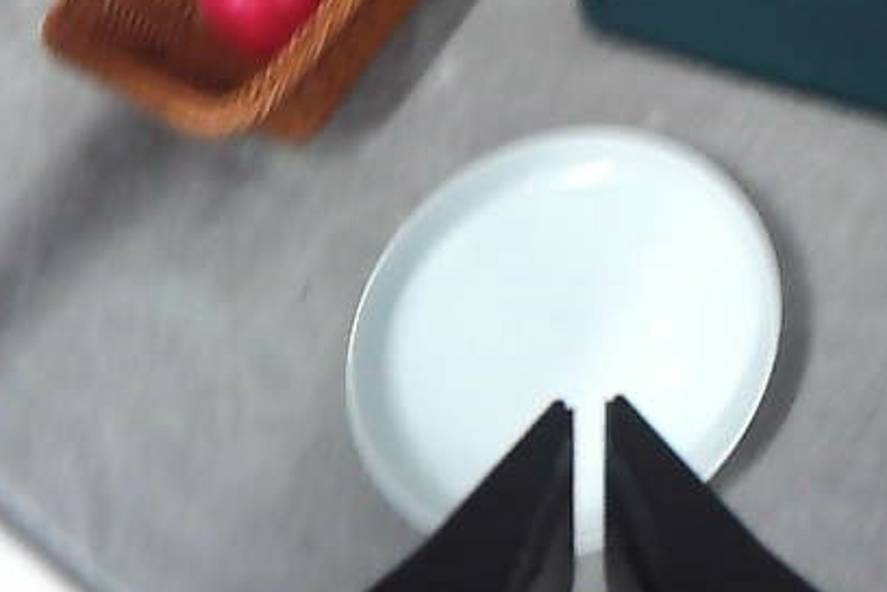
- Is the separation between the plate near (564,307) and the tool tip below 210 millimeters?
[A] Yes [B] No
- [B]
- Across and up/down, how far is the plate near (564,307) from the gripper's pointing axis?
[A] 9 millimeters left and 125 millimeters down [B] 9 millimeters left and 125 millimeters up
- [A]
